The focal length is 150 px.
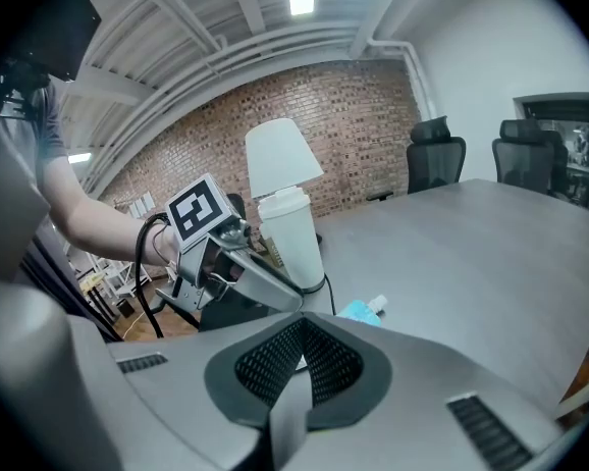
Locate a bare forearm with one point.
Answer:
(100, 222)

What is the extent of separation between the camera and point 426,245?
0.286m

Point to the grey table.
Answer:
[487, 248]

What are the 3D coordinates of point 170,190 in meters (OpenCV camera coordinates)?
(-1.925, -0.693, 1.978)

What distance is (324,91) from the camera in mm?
1437

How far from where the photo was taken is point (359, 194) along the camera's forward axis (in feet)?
6.237

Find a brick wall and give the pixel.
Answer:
[324, 101]

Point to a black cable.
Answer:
[330, 291]

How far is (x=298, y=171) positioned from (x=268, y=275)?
25.9 centimetres

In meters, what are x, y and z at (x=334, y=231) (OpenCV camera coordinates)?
(0.138, -0.012, 0.514)

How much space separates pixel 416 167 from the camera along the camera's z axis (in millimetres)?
912

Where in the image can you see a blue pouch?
[361, 310]

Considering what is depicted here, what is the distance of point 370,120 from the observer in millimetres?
1533

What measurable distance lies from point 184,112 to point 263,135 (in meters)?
2.393

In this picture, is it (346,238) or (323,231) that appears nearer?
(346,238)

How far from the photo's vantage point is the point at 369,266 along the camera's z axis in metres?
0.302

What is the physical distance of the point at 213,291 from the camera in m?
0.172

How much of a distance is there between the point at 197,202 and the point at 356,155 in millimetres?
2054

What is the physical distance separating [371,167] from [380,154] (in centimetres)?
22.2

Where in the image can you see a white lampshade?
(279, 154)

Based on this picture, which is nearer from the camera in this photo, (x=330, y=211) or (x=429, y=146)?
(x=429, y=146)

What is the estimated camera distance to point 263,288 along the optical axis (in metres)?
0.157

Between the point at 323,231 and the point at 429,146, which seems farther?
the point at 429,146
